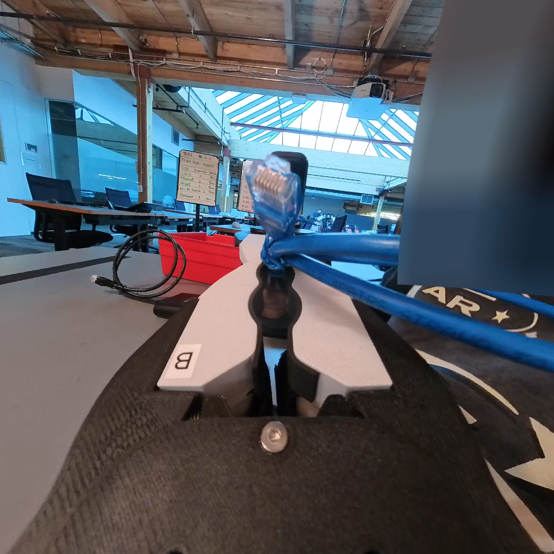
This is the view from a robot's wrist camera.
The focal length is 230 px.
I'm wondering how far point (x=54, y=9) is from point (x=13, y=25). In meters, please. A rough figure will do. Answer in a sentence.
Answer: Point (x=54, y=9) lies at a distance from point (x=13, y=25) of about 0.7m.
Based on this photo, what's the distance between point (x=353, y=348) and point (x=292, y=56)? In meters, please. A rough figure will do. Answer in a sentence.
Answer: The distance from point (x=353, y=348) to point (x=292, y=56) is 4.6m.
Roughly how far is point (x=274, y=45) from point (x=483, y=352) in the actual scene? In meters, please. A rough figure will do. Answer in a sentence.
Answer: Point (x=274, y=45) and point (x=483, y=352) sit about 5.0m from each other.
